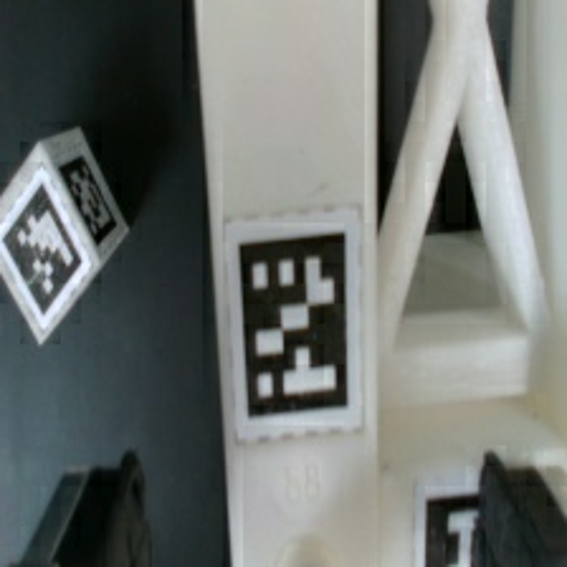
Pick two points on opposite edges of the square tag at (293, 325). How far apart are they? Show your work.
Actual size: about 2.5 cm
Edges: (230, 328), (359, 322)
Apparent size = sqrt((359 - 230)^2 + (328 - 322)^2) = 129 px
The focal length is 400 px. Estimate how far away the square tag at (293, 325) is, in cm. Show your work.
Depth = focal length * actual size / apparent size = 400 * 2.5 / 129 = 7.8 cm
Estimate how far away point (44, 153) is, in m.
0.137
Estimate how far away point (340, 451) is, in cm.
8.1
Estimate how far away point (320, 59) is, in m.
0.068
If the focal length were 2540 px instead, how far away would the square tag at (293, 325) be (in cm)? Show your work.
Depth = focal length * actual size / apparent size = 2540 * 2.5 / 129 = 49.2 cm
